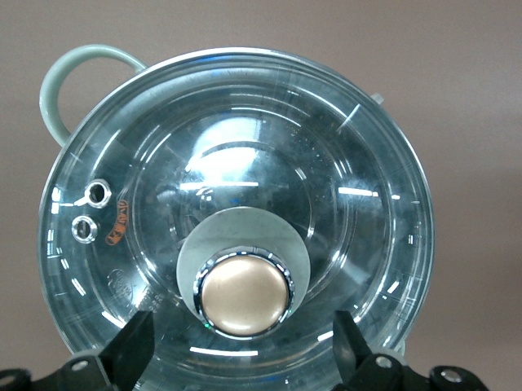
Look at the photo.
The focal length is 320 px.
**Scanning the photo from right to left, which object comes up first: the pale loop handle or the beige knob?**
the beige knob

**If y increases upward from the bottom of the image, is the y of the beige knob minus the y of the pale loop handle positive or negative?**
negative

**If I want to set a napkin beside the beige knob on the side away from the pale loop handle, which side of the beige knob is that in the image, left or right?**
right

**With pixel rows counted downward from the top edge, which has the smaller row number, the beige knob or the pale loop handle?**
the pale loop handle

